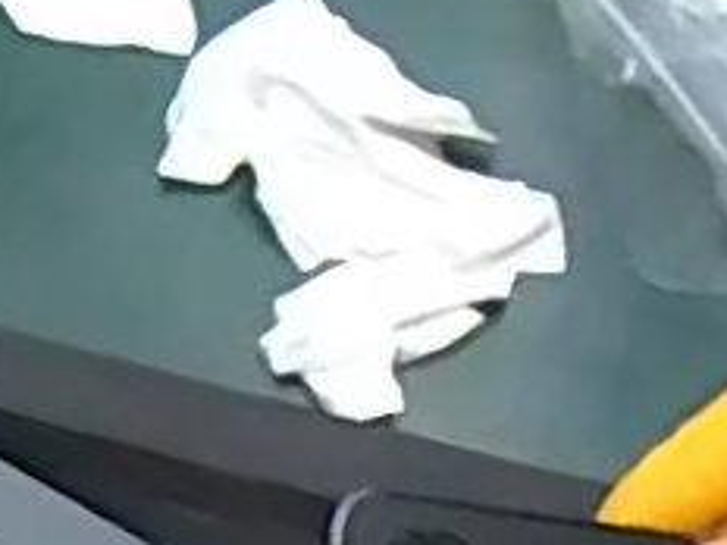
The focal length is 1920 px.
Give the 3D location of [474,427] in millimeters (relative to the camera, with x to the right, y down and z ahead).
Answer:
(25, 35, 435)

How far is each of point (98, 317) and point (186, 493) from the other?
70mm

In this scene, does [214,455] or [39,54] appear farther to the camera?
[39,54]

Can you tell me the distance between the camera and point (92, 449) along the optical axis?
0.395m

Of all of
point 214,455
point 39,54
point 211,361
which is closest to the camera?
point 214,455

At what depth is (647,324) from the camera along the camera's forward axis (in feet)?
1.494

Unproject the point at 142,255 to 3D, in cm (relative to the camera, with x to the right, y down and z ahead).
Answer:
(-5.3, -0.4, 45.8)

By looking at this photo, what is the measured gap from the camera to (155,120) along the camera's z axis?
0.479 m

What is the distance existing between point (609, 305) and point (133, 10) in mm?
145

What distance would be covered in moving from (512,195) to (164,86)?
94 millimetres

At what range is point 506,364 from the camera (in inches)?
17.53

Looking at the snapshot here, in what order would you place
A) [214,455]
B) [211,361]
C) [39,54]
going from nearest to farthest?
[214,455] → [211,361] → [39,54]

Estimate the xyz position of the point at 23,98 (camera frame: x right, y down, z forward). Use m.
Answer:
(-0.086, -0.044, 0.483)

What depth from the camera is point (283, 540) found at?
0.392m

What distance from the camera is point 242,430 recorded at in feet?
1.311

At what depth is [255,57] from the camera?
0.475 metres

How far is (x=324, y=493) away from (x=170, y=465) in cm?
3.3

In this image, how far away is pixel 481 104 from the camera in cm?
47.5

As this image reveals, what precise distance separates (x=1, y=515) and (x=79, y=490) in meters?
0.017

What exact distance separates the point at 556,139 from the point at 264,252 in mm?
77

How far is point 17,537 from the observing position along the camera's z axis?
384 millimetres

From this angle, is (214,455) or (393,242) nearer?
(214,455)
